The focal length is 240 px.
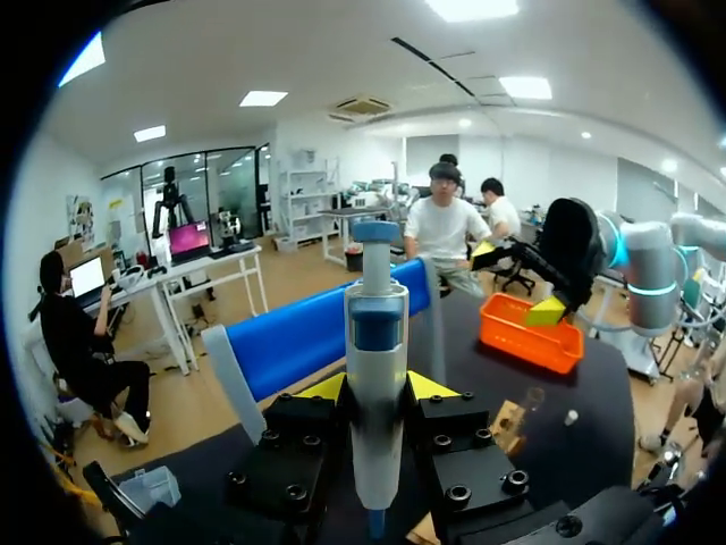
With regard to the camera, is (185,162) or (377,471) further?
(185,162)

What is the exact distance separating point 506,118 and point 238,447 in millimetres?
4752

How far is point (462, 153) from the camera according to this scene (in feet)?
15.791

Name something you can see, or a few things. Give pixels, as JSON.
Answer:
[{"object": "pipette", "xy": [376, 374]}]

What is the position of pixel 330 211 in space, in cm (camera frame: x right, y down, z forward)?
(-62.5, -103.5, 332.3)

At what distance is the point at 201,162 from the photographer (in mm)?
3766

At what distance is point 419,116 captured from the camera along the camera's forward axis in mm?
3479

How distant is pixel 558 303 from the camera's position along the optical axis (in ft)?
0.754

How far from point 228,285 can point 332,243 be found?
2.265 m

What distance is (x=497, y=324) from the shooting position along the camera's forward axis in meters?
0.521

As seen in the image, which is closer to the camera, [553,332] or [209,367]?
[553,332]

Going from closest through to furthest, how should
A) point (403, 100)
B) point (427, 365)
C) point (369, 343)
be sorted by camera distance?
point (369, 343) → point (427, 365) → point (403, 100)

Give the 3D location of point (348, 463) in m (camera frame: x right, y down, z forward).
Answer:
(-0.038, 0.273, 0.289)

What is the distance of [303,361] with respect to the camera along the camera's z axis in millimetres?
207

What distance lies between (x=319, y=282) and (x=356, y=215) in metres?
1.035

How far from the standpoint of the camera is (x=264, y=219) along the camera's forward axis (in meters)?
5.287

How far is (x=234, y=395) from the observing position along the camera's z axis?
0.155 metres

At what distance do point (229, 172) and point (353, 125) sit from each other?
2.987 meters
